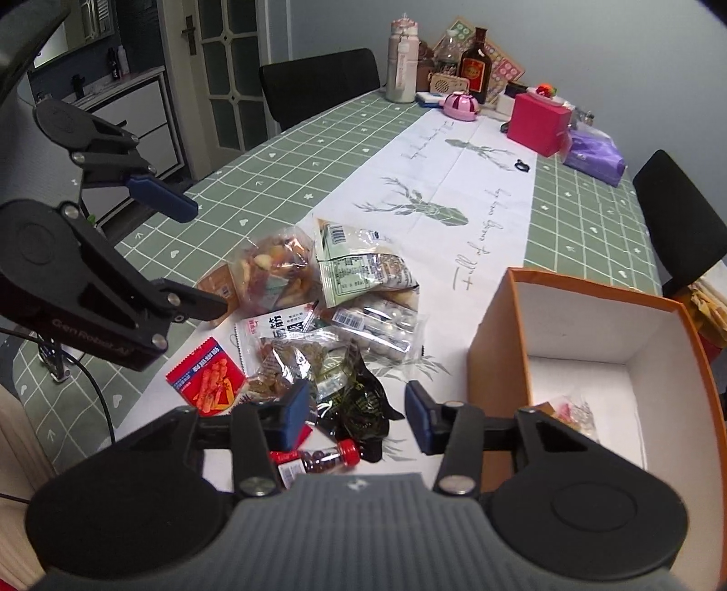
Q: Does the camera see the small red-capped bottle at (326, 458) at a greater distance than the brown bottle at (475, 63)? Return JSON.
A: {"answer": false}
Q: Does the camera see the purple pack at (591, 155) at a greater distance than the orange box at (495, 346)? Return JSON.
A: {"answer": true}
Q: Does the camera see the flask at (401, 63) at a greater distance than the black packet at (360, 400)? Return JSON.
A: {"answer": true}
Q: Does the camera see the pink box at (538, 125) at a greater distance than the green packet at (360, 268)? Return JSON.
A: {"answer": true}
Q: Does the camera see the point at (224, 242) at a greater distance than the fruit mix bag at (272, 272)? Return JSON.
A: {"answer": true}
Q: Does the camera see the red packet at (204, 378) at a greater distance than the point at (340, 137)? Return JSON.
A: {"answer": false}
